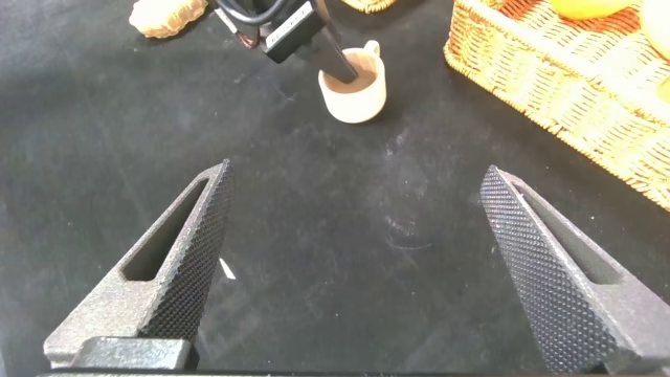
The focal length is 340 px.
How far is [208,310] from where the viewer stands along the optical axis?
265mm

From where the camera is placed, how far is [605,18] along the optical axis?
29.5 cm

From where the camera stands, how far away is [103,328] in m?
0.072

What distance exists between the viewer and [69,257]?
308 millimetres

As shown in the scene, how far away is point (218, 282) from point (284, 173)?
0.106m

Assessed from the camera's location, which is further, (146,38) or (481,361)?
(146,38)

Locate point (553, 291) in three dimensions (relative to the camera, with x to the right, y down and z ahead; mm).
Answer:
(56, 25, 85)

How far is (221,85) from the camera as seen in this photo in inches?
14.20

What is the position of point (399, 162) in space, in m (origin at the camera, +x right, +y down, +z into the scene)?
(0.055, -0.024, 0.284)

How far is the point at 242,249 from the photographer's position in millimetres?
279

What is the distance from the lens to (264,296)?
260 mm

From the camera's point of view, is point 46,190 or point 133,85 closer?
point 46,190

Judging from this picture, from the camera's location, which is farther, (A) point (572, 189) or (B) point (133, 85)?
(B) point (133, 85)

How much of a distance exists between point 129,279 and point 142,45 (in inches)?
16.84

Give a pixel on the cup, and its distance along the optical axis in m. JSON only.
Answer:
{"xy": [352, 100], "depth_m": 0.282}

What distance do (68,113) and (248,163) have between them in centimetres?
24.9

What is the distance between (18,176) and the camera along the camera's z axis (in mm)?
362

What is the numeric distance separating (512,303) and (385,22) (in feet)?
0.946
